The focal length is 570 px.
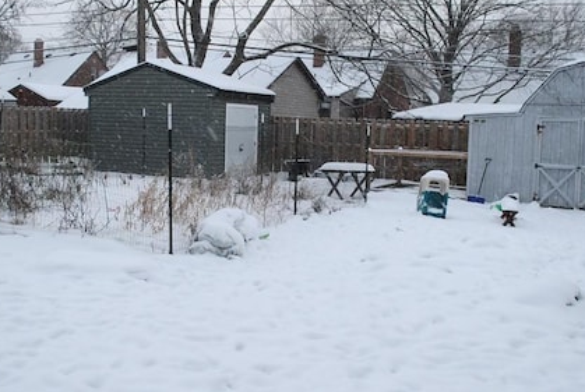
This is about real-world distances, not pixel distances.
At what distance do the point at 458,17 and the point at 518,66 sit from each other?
3.78 metres

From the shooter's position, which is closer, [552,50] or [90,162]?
[90,162]

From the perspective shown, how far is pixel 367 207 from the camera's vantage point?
11.5m

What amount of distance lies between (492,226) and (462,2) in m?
20.3

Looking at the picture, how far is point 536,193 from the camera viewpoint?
13.1m

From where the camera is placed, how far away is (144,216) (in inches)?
322

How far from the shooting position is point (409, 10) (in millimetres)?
27354

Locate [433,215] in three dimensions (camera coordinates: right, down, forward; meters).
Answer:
(2.63, 0.36, 10.75)

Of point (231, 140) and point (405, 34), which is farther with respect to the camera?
point (405, 34)

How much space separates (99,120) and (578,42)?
2377cm

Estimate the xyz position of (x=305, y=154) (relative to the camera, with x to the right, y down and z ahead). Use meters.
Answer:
(0.40, -1.36, 18.30)

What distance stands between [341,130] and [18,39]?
104ft

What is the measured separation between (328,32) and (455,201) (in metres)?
19.9

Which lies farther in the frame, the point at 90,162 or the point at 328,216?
the point at 90,162

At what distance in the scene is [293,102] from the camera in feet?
92.4

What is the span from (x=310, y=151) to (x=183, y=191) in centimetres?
880

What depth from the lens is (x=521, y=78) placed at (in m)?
27.2

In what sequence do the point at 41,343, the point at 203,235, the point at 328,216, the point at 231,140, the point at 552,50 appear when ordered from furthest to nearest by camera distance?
the point at 552,50
the point at 231,140
the point at 328,216
the point at 203,235
the point at 41,343

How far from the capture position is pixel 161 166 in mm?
16010

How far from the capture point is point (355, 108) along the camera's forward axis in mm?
34521

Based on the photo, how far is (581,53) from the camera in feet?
92.5

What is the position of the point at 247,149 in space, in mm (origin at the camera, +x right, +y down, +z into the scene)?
(-1323, -1362, 16620)

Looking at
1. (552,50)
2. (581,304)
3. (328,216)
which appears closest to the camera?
(581,304)
